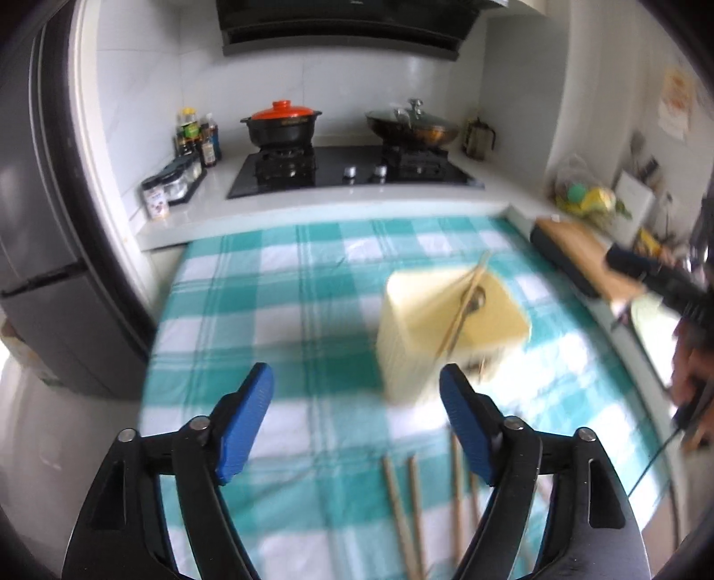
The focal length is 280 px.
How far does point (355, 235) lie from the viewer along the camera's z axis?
61.2 centimetres

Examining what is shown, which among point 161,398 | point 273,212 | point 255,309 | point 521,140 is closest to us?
point 161,398

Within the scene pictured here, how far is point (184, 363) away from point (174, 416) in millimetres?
92

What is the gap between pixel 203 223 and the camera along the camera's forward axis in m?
0.563

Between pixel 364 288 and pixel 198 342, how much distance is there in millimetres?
304

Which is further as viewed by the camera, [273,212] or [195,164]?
[195,164]

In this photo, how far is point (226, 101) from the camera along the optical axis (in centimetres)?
78.9

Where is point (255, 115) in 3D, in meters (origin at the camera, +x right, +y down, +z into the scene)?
(-0.293, -0.535, 0.654)

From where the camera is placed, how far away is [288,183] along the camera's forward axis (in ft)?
2.258

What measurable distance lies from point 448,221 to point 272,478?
0.673 meters

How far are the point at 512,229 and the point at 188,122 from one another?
1.140m

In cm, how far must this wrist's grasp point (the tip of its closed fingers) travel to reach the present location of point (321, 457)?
22.8

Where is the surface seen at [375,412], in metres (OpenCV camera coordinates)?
(0.026, 0.151, 0.335)

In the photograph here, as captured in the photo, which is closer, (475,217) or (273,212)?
(273,212)

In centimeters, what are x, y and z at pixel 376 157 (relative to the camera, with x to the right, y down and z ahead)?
(7.7, -48.5, 88.1)

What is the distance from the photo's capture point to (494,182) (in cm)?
81.8

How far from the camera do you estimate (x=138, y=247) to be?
53.5 cm

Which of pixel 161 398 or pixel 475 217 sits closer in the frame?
pixel 161 398

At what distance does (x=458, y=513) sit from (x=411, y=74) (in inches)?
52.24

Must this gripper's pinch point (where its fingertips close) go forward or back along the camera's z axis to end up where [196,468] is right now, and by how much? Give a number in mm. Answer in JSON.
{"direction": "back", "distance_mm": 75}

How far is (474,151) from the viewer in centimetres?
101.8

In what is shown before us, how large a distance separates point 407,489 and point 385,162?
2.930 ft

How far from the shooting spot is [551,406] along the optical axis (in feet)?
1.071

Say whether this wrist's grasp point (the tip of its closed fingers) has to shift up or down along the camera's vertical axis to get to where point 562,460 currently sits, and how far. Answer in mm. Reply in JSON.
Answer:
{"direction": "down", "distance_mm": 19}

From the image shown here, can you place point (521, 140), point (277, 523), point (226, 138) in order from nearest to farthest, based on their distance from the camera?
point (277, 523)
point (521, 140)
point (226, 138)

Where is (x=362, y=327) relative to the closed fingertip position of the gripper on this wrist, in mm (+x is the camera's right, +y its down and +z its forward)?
(13, 16, 303)

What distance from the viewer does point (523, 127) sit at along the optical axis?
76.0 cm
